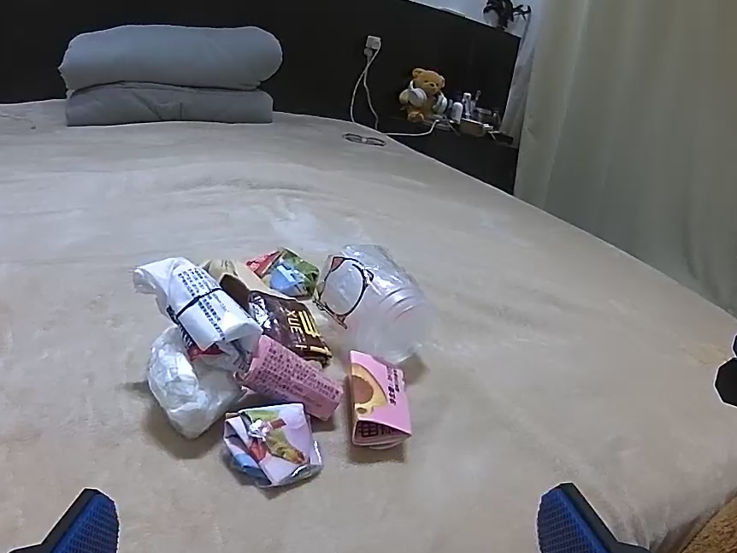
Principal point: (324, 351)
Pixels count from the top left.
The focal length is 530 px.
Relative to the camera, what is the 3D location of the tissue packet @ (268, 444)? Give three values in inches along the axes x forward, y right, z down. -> (11.6, -1.4, 2.1)
